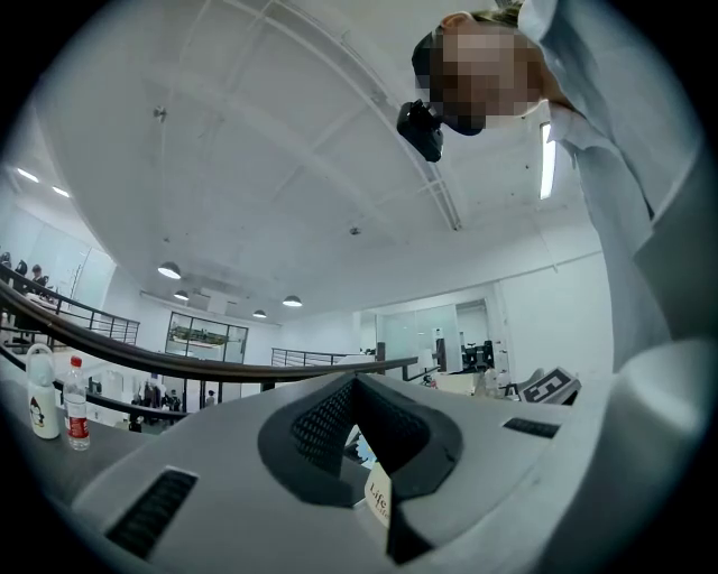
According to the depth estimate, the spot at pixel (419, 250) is 3.62 m from the camera.
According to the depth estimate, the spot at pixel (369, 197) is 2.85 m from the camera.
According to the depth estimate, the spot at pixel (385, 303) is 3.88 m from the camera.
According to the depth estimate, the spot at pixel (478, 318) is 5.86 m from the camera.
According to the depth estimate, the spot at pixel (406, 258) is 3.77 m from the camera.
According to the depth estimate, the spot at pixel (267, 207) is 2.98 m from the camera.
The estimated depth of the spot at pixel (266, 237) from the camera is 3.77 m.
